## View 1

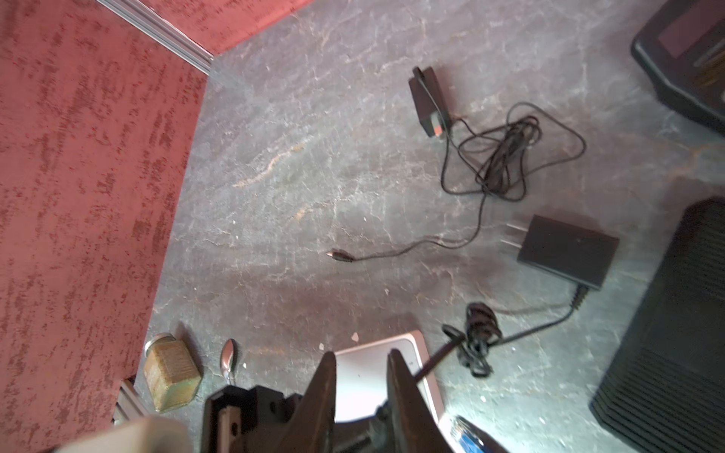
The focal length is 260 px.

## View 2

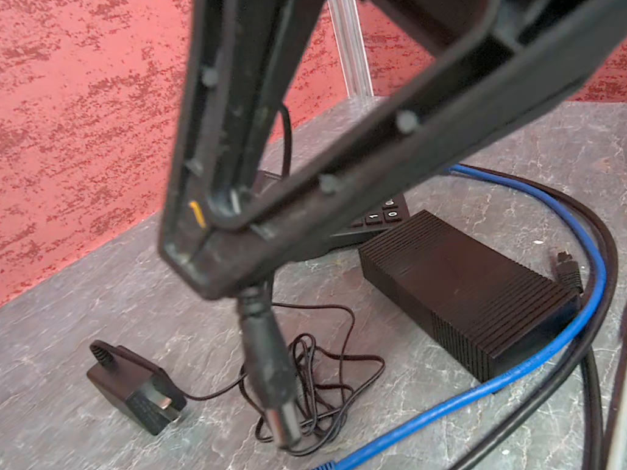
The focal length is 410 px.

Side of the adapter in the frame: left.
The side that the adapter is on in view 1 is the right.
